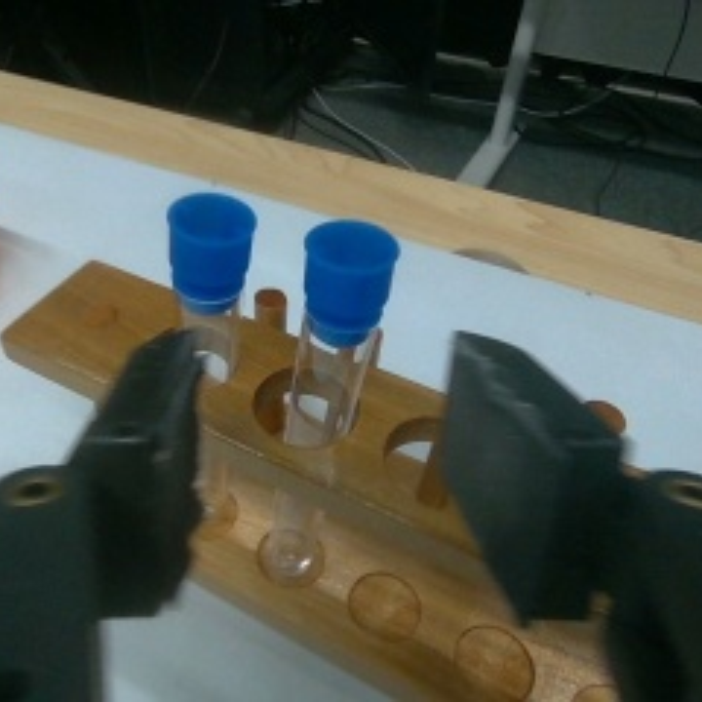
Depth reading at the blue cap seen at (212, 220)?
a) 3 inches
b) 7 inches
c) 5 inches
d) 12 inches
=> c) 5 inches
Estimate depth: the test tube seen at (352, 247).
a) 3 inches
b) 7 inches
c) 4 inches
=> c) 4 inches
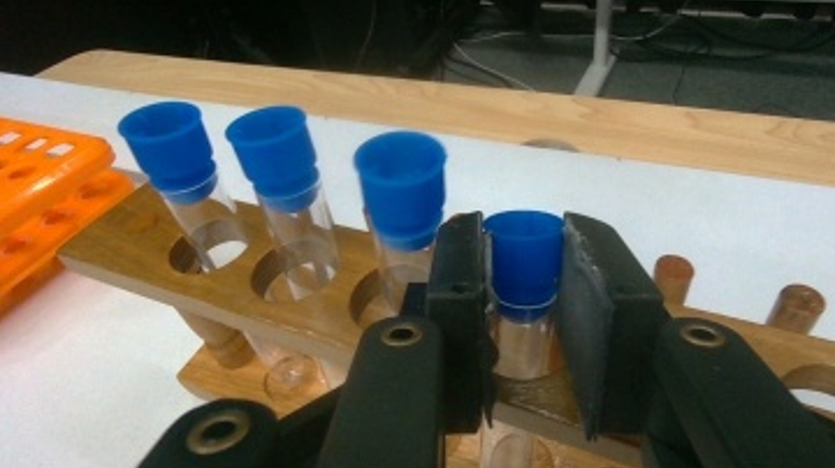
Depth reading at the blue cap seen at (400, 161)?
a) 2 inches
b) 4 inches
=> b) 4 inches
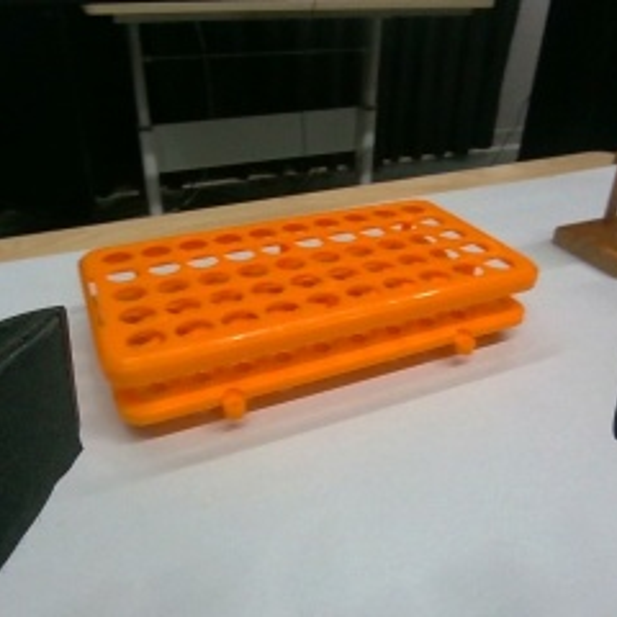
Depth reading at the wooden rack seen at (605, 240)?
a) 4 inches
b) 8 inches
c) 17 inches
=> c) 17 inches
